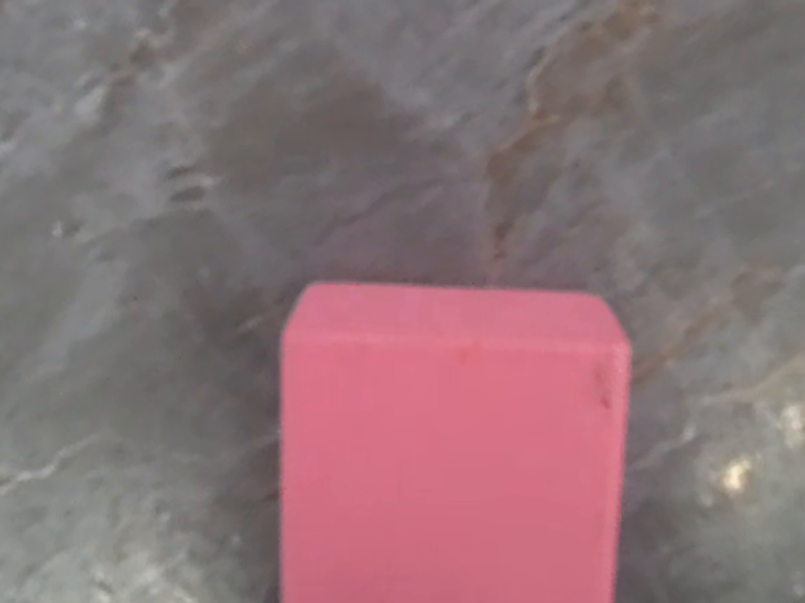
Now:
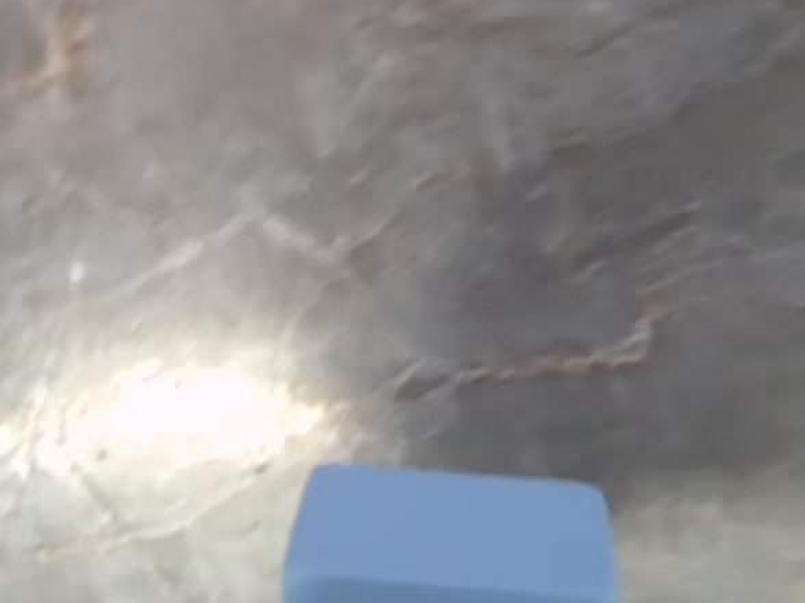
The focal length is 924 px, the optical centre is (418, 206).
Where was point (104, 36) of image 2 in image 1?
out of view
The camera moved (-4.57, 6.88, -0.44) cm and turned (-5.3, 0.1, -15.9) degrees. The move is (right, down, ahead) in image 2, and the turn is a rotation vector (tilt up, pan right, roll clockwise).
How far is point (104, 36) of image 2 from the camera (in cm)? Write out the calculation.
Match in image 1: out of view, so can't triangulate
Estimated depth ≈ 11.5 cm
